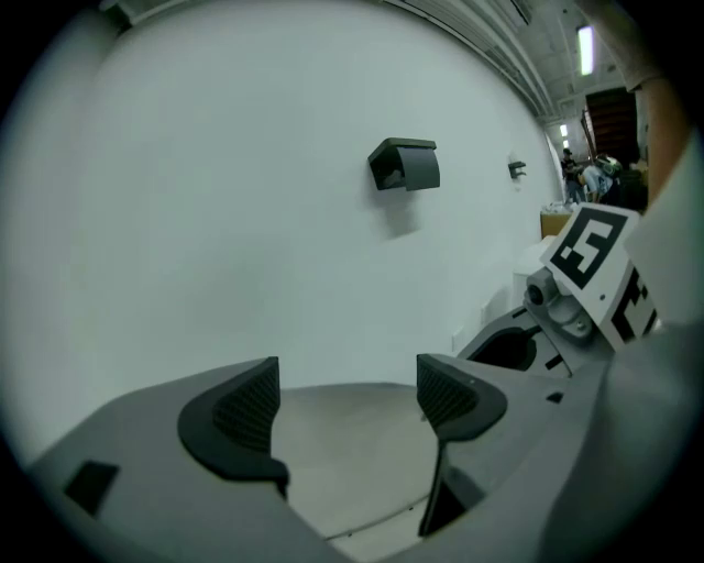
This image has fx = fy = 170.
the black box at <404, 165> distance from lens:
0.334 m
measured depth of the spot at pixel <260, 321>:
0.378 m
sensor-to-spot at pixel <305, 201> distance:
0.375 m
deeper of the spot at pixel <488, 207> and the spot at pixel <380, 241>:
The spot at pixel <488, 207>
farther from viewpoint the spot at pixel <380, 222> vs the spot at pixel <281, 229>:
The spot at pixel <380, 222>
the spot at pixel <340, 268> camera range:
0.429 m
